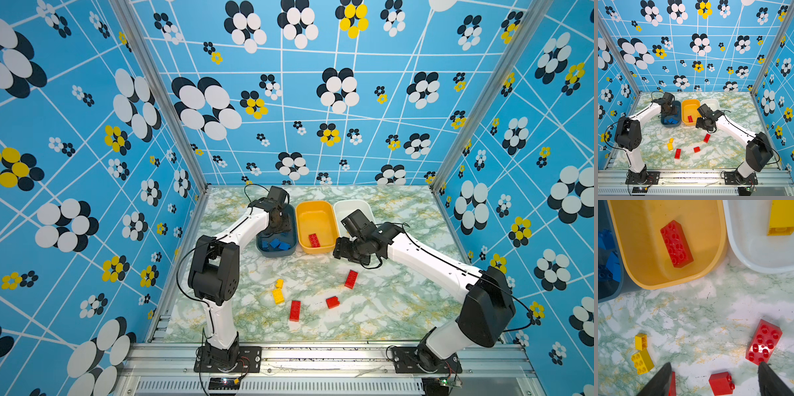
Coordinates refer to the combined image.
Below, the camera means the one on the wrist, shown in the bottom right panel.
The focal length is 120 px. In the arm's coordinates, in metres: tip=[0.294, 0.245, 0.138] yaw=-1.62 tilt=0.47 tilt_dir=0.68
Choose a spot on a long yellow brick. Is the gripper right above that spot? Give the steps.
Long yellow brick: at (784, 214)
Where the gripper would land: (734, 322)
Offset right in the image ≈ 0.060 m
Offset up in the image ≈ 0.138 m
Image right, in the arm's axes = (cos(yaw), sin(yaw)) = (cos(-1.62), sin(-1.62)) = (-0.049, -0.999)
Image up, in the arm's axes = (-sin(yaw), cos(yaw)) = (0.999, -0.049)
Move = offset right × image right + offset up × image up = 0.060 × (-0.049, -0.999) + 0.138 × (0.999, -0.049) = (0.135, -0.067) m
Goal = tip + move = (0.294, 0.245) + (0.135, -0.067) = (0.429, 0.178) m
Length of the move = √(0.135² + (-0.067)²) = 0.151 m
Lined up (within 0.02 m)? 0.151 ≥ 0.02, so no
